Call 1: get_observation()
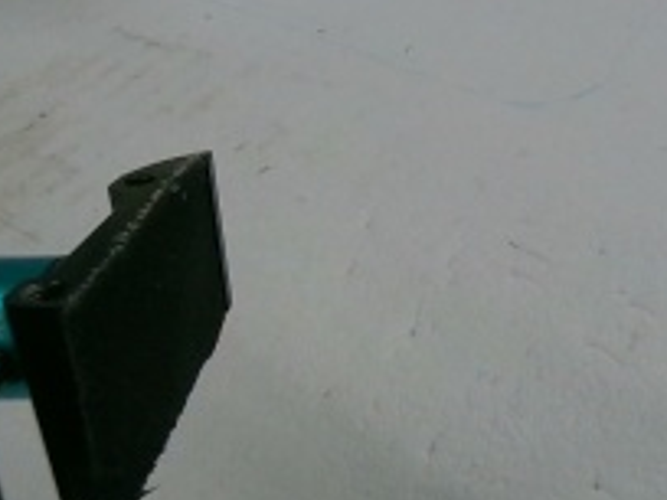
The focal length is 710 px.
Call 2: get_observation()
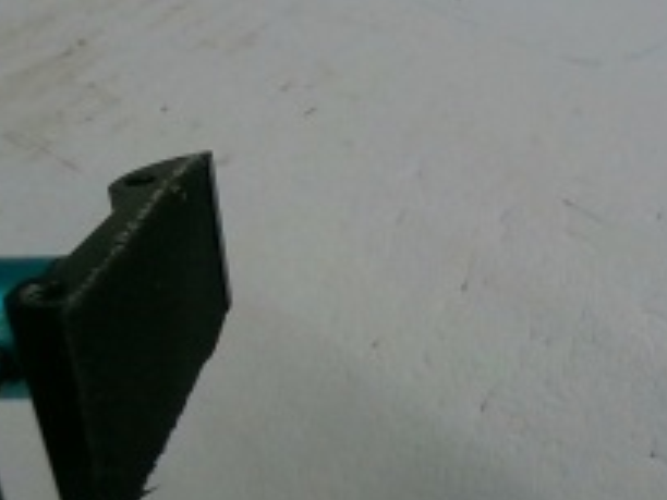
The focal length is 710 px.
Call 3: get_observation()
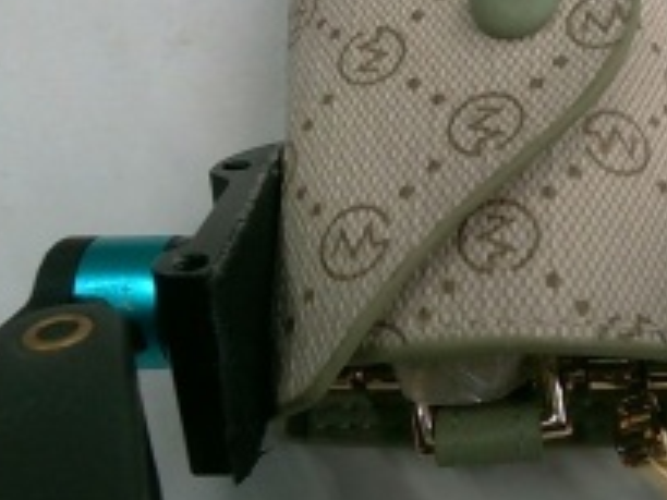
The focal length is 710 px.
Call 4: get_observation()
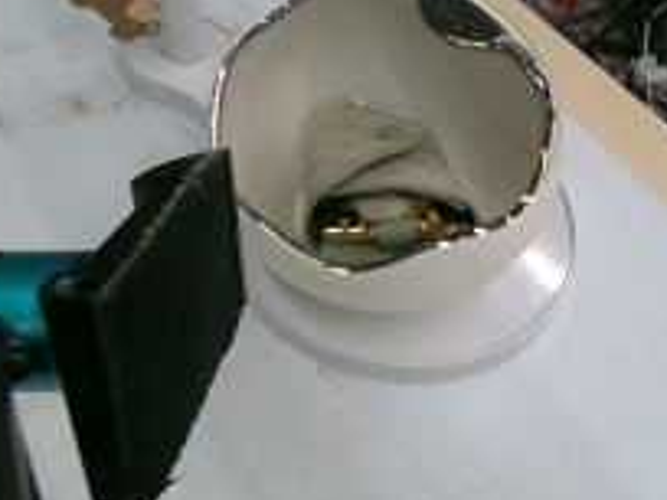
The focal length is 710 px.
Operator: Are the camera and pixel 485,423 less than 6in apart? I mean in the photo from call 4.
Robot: No.
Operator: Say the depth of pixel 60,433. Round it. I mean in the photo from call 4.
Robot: From where the picture was taken, pixel 60,433 is about 11in away.
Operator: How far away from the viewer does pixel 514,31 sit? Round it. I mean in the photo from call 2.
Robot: The distance between the camera and pixel 514,31 comes out to 10in.
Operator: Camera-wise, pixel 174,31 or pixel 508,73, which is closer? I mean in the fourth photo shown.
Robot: The nearer to the camera, of pixel 174,31 and pixel 508,73, is pixel 508,73.
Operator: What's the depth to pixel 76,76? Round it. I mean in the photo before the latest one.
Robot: The photo places pixel 76,76 at a depth of 5in.
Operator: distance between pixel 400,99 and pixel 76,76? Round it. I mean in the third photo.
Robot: The real-world distance between pixel 400,99 and pixel 76,76 is approximately 3in.
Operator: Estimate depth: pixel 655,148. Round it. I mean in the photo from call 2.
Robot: Along the camera's viewing axis, pixel 655,148 is 8in out.
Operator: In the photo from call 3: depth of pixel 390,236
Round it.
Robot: The z-distance from the camera to pixel 390,236 is 3in.
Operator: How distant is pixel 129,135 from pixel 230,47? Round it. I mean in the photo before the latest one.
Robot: The distance separating pixel 230,47 and pixel 129,135 is roughly 1in.
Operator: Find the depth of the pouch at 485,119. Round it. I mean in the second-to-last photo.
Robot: The distance between the lens and the pouch at 485,119 is 3in.
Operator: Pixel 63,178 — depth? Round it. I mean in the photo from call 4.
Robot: The range from the camera to pixel 63,178 is 13in.
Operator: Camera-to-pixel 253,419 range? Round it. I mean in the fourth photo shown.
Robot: The range from the camera to pixel 253,419 is 11in.
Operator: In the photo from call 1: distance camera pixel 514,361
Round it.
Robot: The scene depth at pixel 514,361 is 7in.
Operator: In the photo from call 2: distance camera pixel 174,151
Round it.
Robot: From the lens, pixel 174,151 is about 8in away.
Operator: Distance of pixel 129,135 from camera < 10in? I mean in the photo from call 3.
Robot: Yes.
